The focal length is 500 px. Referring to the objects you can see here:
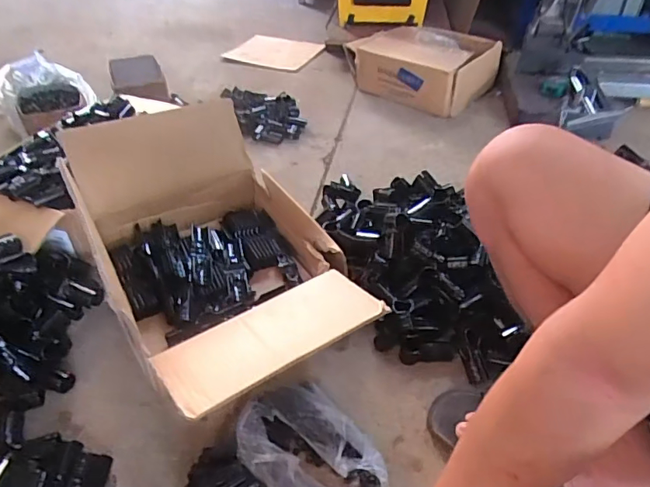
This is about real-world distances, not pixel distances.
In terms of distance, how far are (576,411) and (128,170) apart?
77.3cm

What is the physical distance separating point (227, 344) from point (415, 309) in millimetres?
318

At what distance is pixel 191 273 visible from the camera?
827 millimetres

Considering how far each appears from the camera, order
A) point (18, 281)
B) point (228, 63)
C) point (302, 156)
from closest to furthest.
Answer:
point (18, 281) → point (302, 156) → point (228, 63)

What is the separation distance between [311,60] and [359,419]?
1.361m

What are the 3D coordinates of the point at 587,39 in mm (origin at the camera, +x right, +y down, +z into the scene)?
(925, -718, 1769)

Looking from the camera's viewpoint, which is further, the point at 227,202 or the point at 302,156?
the point at 302,156

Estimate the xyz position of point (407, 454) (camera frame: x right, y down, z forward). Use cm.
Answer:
(11.2, 28.8, 68.6)

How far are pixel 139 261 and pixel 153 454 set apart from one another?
0.305 m

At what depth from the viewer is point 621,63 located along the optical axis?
1709mm

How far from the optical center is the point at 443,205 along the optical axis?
939 mm

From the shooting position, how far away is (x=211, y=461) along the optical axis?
65.7 centimetres

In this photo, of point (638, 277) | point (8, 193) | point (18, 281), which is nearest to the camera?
point (638, 277)

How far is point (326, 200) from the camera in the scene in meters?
1.081

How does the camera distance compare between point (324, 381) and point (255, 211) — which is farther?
point (255, 211)

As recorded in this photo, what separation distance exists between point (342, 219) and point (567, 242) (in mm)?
540

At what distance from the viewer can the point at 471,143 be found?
128.9 centimetres

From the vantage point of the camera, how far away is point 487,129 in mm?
1370

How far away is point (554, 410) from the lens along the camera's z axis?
0.354 metres

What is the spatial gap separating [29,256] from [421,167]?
0.843m

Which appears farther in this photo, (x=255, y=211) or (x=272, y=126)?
(x=272, y=126)

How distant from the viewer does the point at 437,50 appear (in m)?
1.438

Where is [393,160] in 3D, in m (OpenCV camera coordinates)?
(0.168, -0.205, 1.231)
